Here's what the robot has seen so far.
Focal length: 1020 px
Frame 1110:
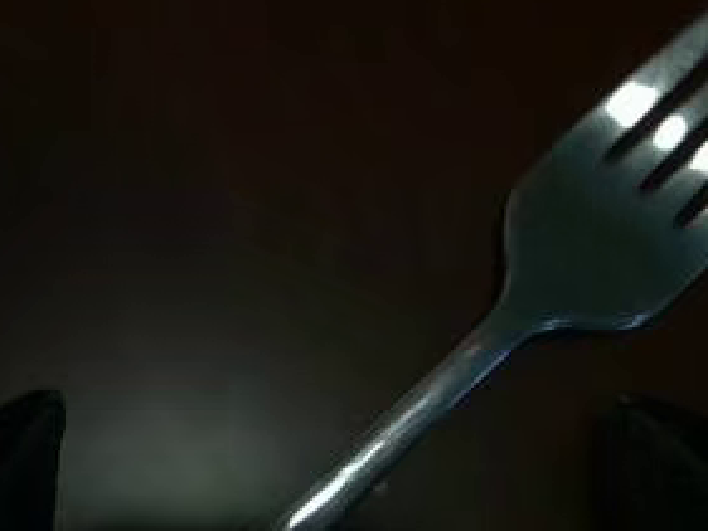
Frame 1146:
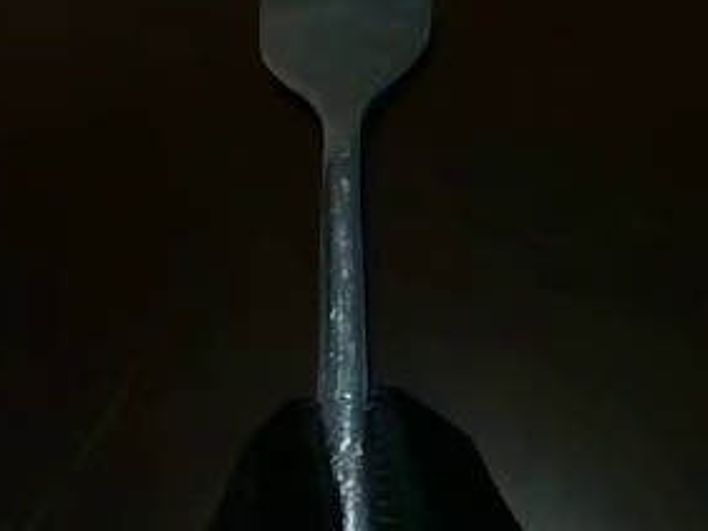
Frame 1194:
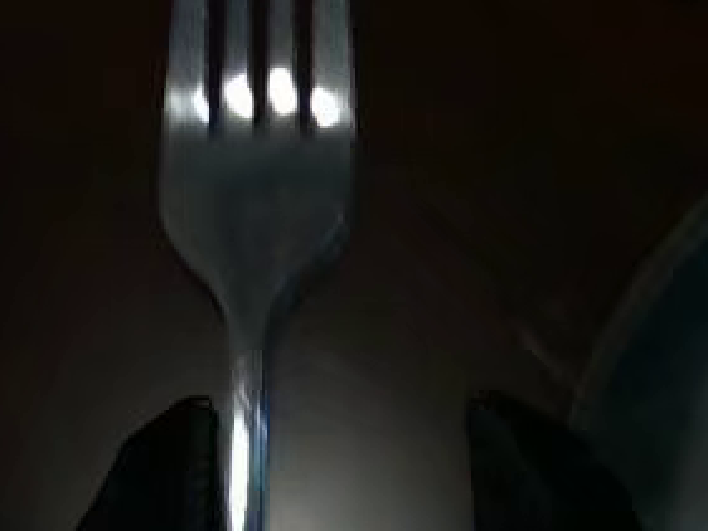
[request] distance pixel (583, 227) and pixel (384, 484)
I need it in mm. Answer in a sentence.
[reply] The distance is about 38 millimeters.
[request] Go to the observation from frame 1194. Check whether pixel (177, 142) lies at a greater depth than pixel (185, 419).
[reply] Yes
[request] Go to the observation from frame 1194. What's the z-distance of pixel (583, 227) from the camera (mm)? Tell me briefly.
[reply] Estimated at 122 millimeters.
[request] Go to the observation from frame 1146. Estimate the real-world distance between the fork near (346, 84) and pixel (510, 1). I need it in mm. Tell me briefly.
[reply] Around 28 millimeters.
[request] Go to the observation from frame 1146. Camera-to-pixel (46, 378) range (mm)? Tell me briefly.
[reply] Depth: 101 millimeters.
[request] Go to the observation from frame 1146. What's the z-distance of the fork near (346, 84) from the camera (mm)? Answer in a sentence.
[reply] The depth is 111 millimeters.
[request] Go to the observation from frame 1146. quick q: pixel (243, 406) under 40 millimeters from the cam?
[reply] No
